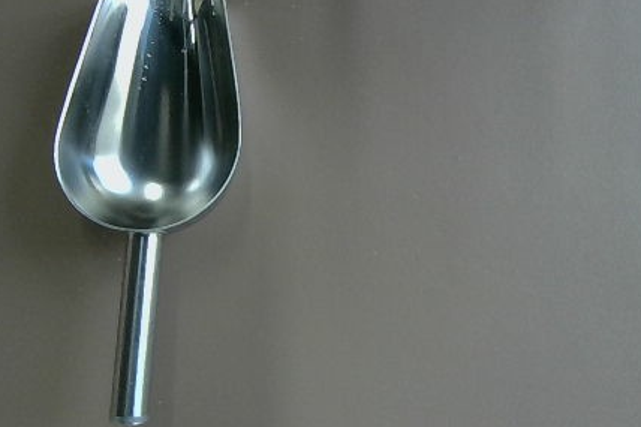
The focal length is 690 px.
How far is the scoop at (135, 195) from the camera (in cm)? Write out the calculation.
Actual span ~ 7.6 cm
Endpoints: (56, 171), (199, 216)
Span in pixels = sqrt((199 - 56)**2 + (216 - 171)**2) = 150 px
Distance from the camera = focal length * actual span / span in pixels = 690 * 7.6 / 150 = 35.0 cm
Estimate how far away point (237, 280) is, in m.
0.393
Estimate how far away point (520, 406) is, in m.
0.386
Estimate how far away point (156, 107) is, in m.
0.382
